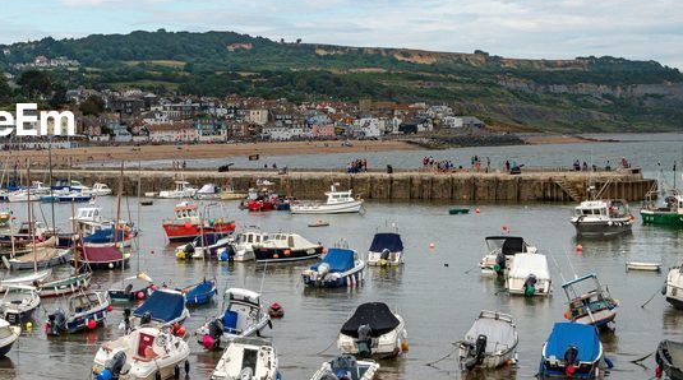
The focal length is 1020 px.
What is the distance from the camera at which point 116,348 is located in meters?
26.4

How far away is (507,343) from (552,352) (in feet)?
4.32

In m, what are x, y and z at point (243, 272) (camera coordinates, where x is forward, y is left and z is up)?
(46.76, 4.51, -3.75)

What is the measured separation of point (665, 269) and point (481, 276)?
9090 millimetres

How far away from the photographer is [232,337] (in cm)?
3047

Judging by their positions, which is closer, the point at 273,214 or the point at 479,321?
the point at 479,321

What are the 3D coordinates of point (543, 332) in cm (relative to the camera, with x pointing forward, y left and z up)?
(3466, -622, -448)

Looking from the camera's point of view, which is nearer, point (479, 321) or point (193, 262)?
point (479, 321)

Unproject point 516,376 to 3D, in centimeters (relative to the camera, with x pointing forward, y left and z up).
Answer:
(2793, -434, -476)

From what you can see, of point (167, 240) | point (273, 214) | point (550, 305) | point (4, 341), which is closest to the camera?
point (4, 341)

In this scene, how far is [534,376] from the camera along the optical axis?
2801cm

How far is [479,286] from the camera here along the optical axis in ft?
145

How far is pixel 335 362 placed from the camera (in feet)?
83.3

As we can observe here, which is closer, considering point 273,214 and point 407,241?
point 407,241

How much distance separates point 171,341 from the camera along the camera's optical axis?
26.4 meters

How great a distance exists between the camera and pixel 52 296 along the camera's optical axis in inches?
1508

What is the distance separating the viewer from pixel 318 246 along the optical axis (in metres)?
51.3

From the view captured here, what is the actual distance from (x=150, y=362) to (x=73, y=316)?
7.39 metres

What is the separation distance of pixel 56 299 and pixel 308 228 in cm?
3094

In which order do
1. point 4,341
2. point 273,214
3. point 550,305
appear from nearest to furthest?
point 4,341 < point 550,305 < point 273,214

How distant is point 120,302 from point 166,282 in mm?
5781

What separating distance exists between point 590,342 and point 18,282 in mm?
21109

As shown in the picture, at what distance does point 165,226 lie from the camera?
5770cm
